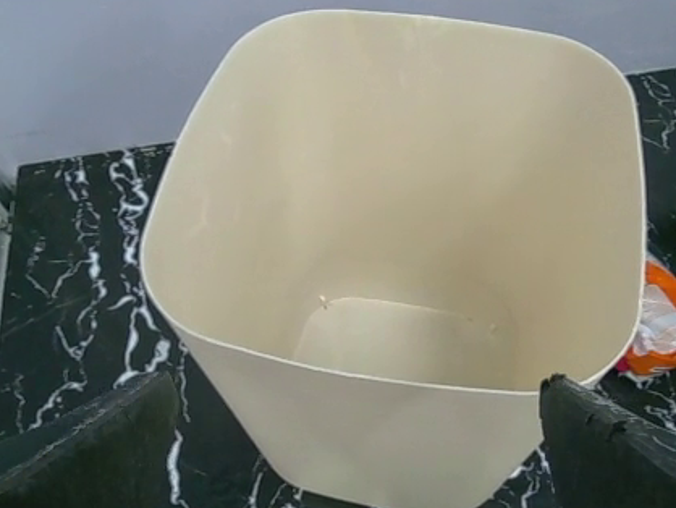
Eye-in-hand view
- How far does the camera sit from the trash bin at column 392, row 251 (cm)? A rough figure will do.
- Approx. 48 centimeters
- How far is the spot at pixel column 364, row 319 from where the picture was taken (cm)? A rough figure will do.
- Approx. 52 centimeters
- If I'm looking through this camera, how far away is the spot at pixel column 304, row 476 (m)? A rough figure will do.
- Approx. 0.40 meters
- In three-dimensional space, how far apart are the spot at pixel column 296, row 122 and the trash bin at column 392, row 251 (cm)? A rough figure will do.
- Approx. 14 centimeters
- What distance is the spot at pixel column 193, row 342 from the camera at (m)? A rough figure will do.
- Approx. 0.24 meters
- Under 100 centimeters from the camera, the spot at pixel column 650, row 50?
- Yes
